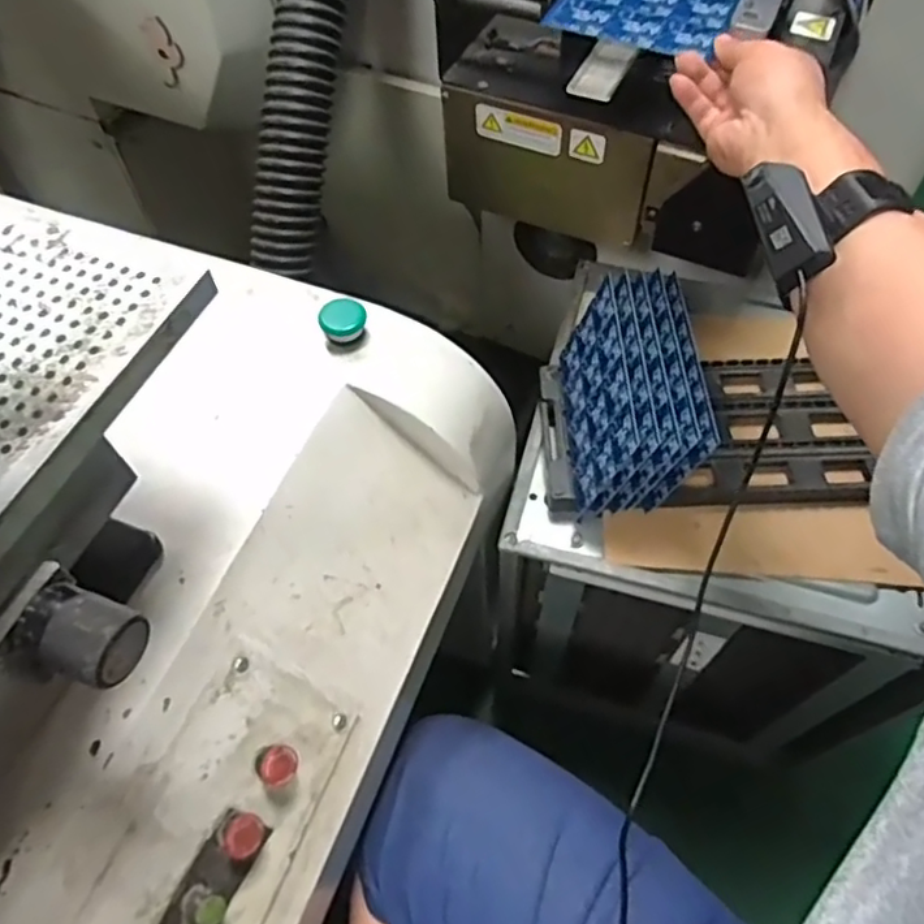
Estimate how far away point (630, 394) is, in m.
0.652
